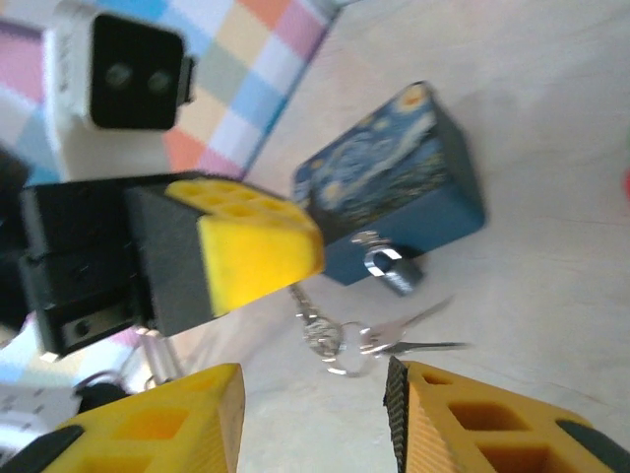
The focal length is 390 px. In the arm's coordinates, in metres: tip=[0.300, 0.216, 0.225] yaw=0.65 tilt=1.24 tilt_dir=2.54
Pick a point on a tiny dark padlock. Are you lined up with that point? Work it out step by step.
Tiny dark padlock: pixel (399, 273)
Spot straight below the gripper: (578, 469)
Gap right in the picture ≈ -0.076 m
Gap up in the picture ≈ 0.153 m
Picture right, in the arm's axes = (cos(yaw), sin(yaw)) = (cos(0.65), sin(0.65)) = (0.796, 0.605)
Picture up, in the arm's axes = (-sin(yaw), cos(yaw)) = (-0.605, 0.796)
Move = gap right × picture right + gap up × picture up = -0.076 × (0.796, 0.605) + 0.153 × (-0.605, 0.796) = (-0.153, 0.076) m
Target = tip + move = (0.300, 0.216) + (-0.153, 0.076) = (0.147, 0.292) m
Length of the move = √((-0.153)² + 0.076²) = 0.171 m
Lined up (within 0.02 m)? 0.171 ≥ 0.02, so no
